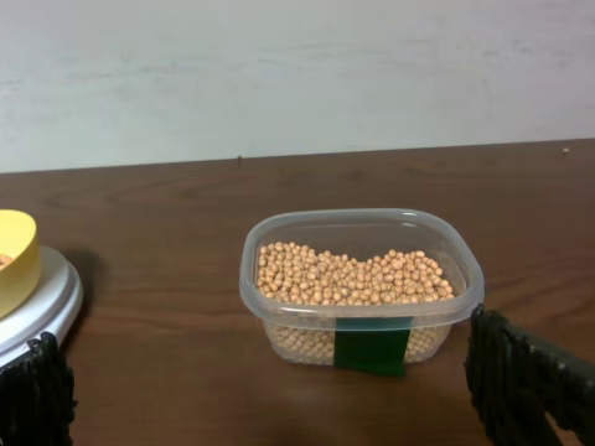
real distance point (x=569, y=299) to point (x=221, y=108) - 45.8 cm.
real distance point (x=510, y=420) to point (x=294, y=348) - 20.4 cm.
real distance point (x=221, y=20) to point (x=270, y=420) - 47.0 cm.
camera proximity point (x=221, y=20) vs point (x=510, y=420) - Point (x=510, y=420).
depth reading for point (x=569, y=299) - 35.7 cm.
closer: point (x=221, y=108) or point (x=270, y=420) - Point (x=270, y=420).
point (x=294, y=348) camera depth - 28.0 cm.
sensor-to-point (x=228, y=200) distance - 51.0 cm.
